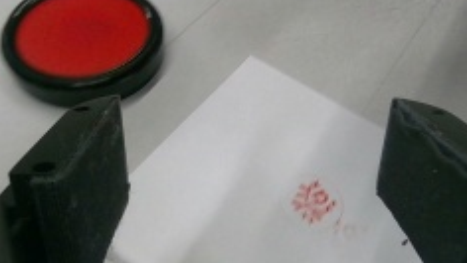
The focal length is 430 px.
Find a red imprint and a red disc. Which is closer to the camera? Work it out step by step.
Red imprint: at (313, 202), depth ≈ 16.2 cm
Red disc: at (84, 32), depth ≈ 18.5 cm
Depths: 16.2 < 18.5
Answer: red imprint
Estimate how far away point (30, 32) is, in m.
0.18
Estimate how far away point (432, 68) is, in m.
0.20
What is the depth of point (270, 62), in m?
0.20
